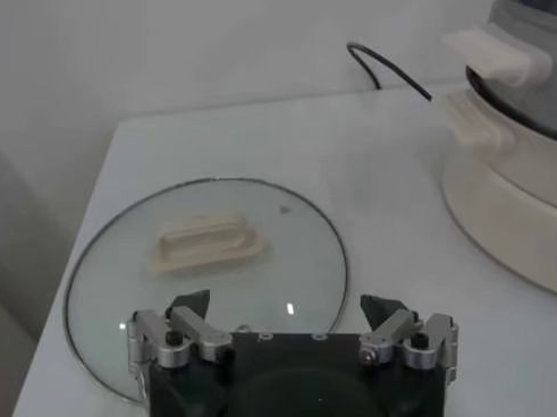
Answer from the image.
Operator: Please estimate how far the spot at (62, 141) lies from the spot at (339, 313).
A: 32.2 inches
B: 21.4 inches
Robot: B
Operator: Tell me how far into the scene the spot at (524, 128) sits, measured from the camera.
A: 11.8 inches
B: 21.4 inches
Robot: A
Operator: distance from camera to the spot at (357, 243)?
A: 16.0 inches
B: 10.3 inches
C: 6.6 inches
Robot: A
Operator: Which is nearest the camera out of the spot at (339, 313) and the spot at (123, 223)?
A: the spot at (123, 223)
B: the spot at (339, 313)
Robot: B
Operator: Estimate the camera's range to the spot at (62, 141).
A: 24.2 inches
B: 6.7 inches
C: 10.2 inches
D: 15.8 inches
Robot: A
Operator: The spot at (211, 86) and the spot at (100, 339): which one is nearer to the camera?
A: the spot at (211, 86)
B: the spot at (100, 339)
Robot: B
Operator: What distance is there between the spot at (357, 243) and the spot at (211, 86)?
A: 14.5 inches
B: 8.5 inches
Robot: A
